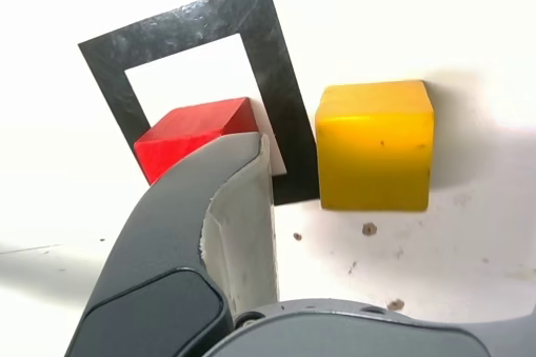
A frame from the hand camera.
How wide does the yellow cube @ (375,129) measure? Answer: 0.039 metres.
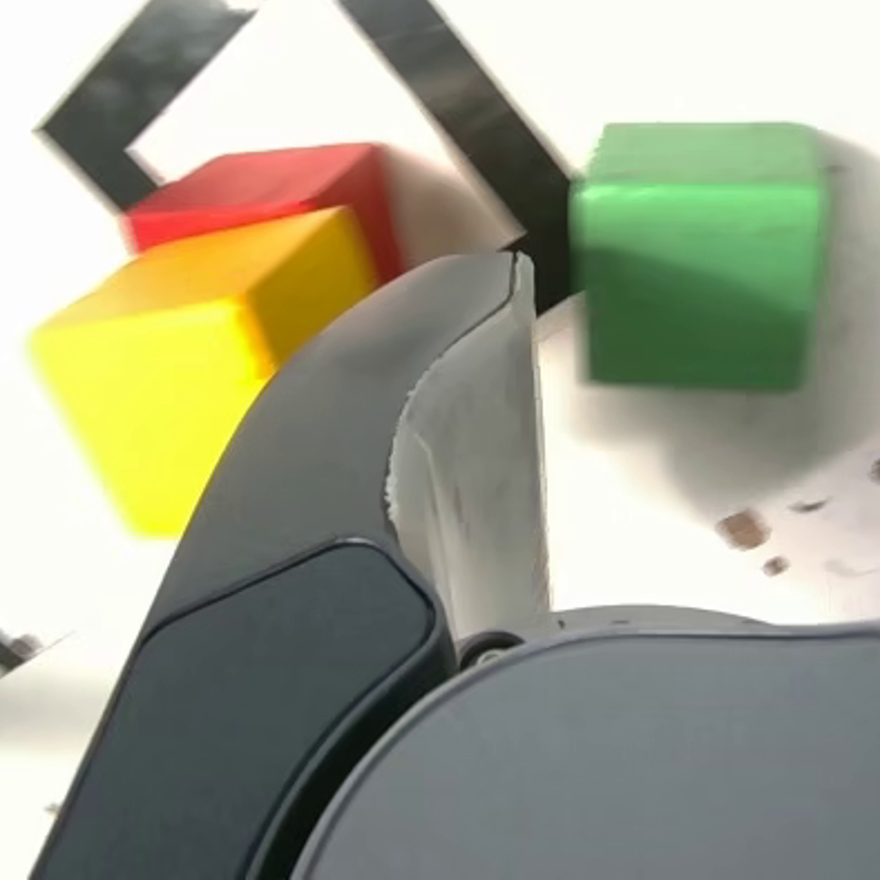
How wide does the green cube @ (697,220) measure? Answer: 0.041 metres.
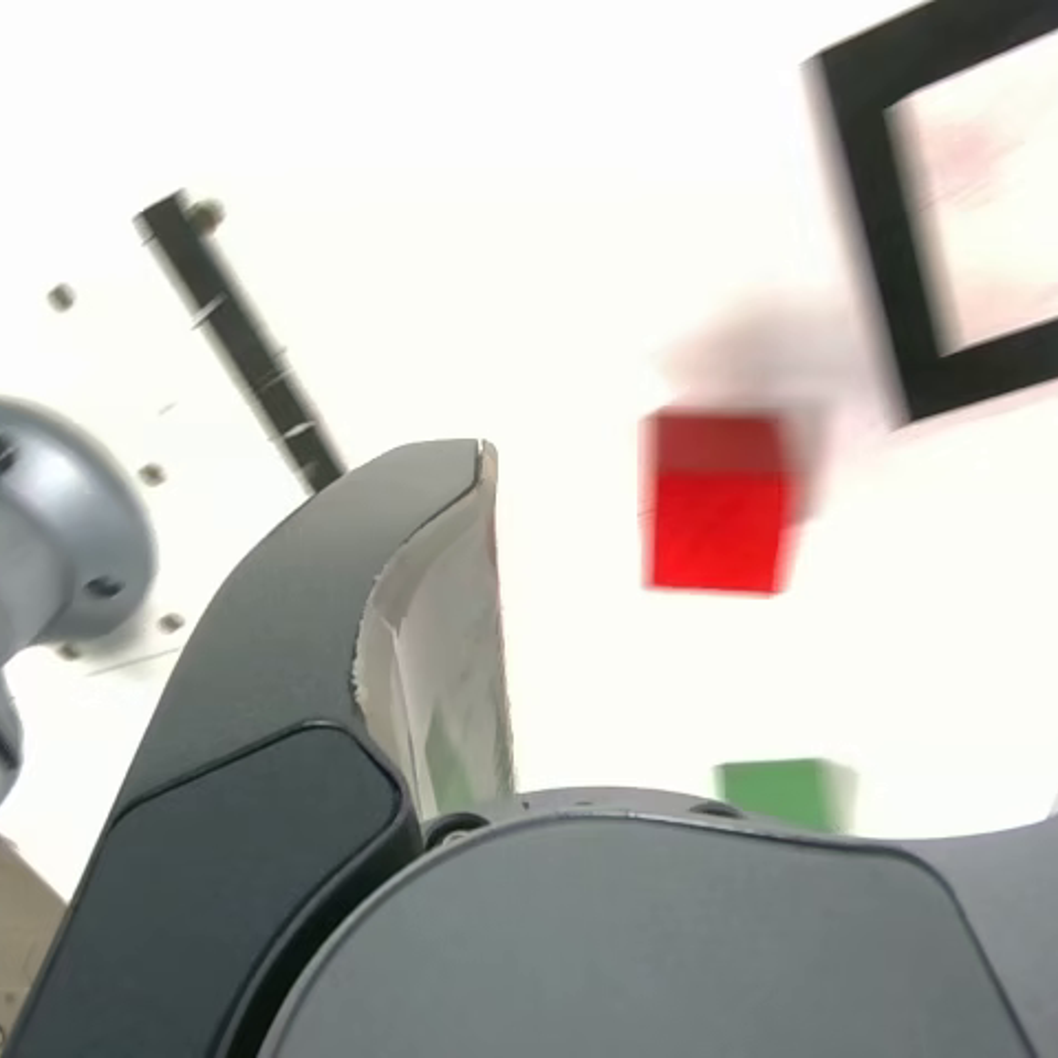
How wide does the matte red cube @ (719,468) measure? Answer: 0.037 metres.
